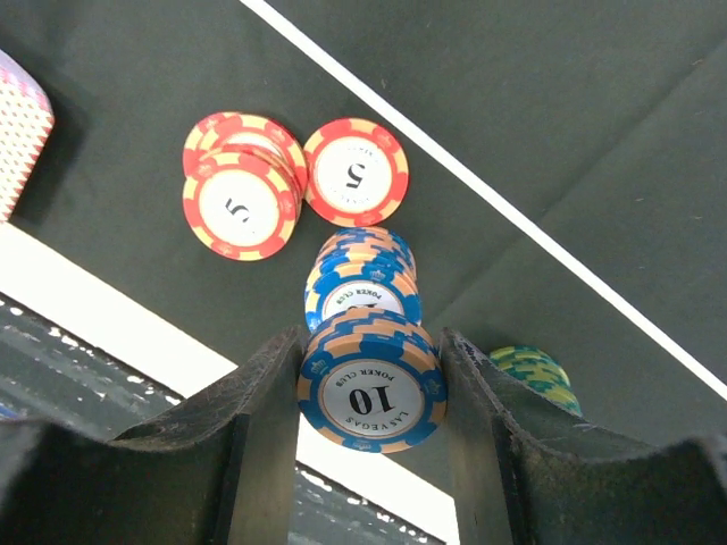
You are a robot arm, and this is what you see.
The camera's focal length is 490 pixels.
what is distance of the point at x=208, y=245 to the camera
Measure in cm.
20.0 cm
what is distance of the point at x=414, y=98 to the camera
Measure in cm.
16.8 cm
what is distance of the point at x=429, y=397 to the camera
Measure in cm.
9.2 cm
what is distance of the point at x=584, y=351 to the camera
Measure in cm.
20.6 cm
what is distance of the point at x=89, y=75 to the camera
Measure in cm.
17.4 cm
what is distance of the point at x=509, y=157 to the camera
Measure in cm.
17.3 cm
